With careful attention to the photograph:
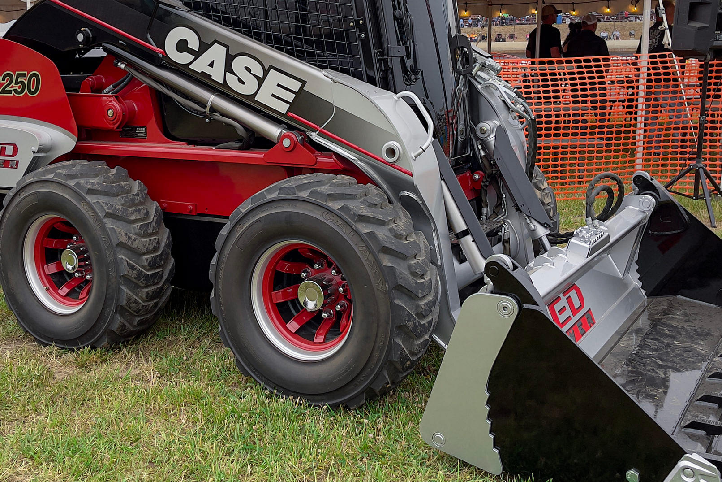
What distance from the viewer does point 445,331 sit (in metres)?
3.42

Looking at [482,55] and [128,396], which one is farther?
[482,55]

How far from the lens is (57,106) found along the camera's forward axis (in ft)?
13.5

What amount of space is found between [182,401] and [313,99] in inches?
59.0

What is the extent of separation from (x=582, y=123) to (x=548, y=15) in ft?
14.3

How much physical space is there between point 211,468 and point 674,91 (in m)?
7.51

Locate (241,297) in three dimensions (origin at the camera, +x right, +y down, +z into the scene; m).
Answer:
(-0.54, 0.25, 3.47)

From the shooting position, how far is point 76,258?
4.06 meters

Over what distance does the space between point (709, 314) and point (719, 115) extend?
16.3 feet

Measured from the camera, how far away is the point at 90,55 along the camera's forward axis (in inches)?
191

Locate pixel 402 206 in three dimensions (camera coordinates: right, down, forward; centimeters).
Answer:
(18, -15, 341)

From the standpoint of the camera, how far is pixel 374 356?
3.21 metres

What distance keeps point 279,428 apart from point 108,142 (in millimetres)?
1930

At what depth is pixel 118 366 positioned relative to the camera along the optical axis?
394 cm

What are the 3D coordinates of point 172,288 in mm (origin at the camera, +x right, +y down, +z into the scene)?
(-1126, 283, 4611)

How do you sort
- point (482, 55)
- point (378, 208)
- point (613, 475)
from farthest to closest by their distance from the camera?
point (482, 55)
point (378, 208)
point (613, 475)

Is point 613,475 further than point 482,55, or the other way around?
point 482,55

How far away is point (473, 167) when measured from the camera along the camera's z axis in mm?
4211

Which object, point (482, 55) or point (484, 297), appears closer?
point (484, 297)

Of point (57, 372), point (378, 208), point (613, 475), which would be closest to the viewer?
point (613, 475)

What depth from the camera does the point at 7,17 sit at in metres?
19.2

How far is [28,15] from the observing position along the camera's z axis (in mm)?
4165

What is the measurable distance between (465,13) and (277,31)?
1055 centimetres
